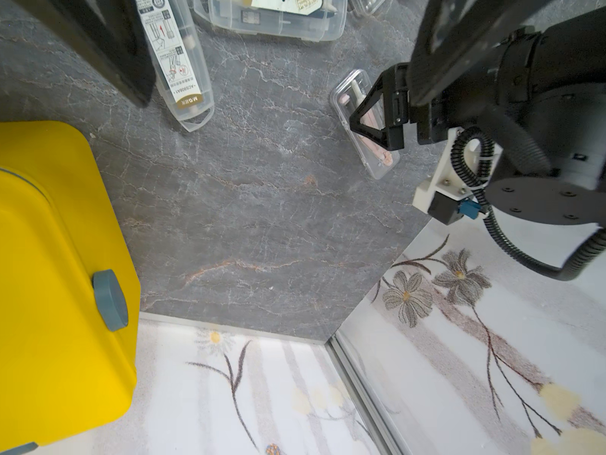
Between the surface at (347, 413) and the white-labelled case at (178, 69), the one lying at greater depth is the surface at (347, 413).
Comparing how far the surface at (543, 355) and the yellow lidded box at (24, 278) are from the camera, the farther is the surface at (543, 355).
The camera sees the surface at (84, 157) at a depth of 8.3 inches.
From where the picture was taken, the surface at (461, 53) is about 3.1 inches away.
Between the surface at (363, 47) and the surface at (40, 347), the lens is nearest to the surface at (40, 347).
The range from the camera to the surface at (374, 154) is 15.2 inches.
